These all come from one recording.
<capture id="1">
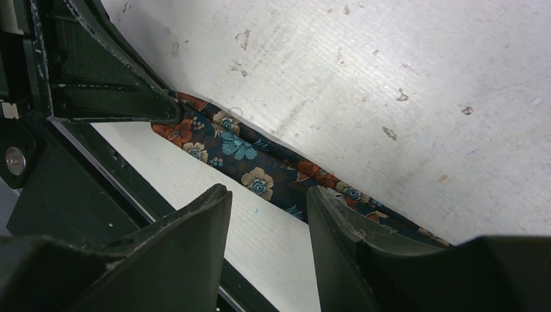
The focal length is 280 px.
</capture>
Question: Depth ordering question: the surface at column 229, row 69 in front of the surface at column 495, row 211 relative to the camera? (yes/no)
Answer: no

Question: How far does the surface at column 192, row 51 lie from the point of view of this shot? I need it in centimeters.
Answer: 22.1 cm

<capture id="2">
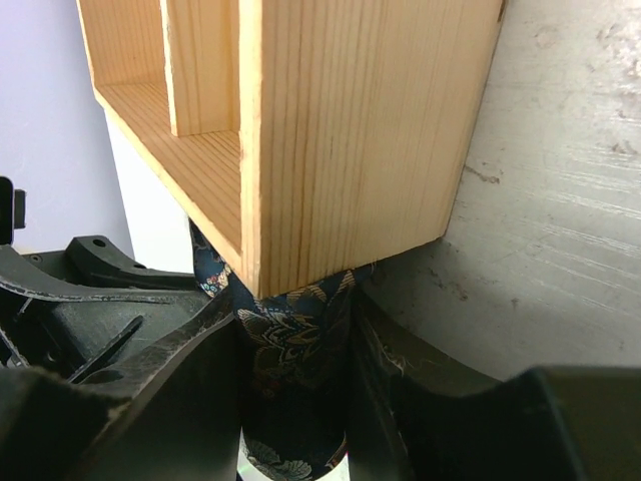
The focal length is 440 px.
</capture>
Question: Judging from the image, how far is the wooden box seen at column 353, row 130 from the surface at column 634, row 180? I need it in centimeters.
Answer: 4.8 cm

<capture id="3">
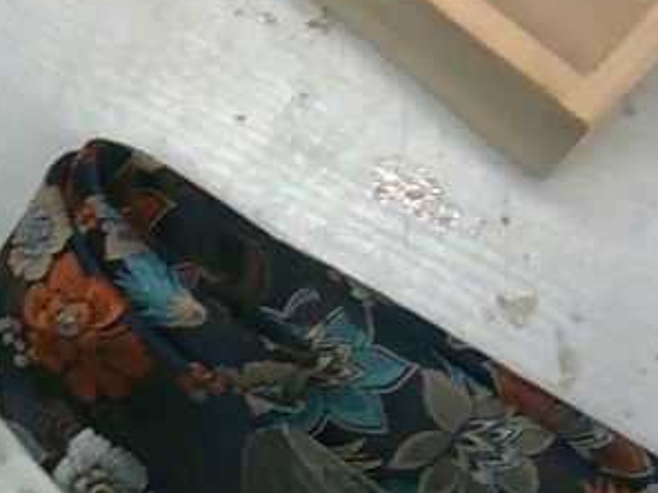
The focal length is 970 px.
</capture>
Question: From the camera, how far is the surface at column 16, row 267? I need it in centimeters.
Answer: 19.7 cm

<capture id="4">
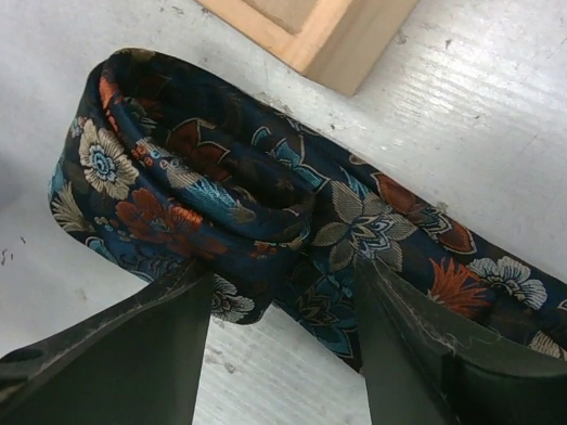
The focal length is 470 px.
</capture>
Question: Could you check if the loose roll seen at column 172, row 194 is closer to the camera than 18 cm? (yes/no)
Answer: yes

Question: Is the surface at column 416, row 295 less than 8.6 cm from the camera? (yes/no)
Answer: no

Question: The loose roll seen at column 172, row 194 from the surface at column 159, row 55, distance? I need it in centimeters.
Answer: 4.9 cm

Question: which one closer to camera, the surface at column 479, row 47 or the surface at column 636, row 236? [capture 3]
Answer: the surface at column 479, row 47

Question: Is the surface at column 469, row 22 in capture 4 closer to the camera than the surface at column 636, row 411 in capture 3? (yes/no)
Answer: yes

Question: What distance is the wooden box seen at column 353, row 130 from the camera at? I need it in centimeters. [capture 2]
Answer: 7.8 cm

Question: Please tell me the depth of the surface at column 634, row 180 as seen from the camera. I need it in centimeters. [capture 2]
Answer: 7.4 cm

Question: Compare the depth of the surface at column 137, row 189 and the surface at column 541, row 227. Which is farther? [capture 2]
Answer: the surface at column 137, row 189

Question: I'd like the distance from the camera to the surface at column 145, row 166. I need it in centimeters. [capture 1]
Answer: 24.8 cm

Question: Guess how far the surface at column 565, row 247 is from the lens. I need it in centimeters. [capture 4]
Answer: 14.1 cm

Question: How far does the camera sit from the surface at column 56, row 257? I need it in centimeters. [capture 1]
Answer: 3.6 cm

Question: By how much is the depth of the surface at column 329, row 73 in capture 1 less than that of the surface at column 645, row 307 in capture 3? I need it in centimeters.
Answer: 4.4 cm

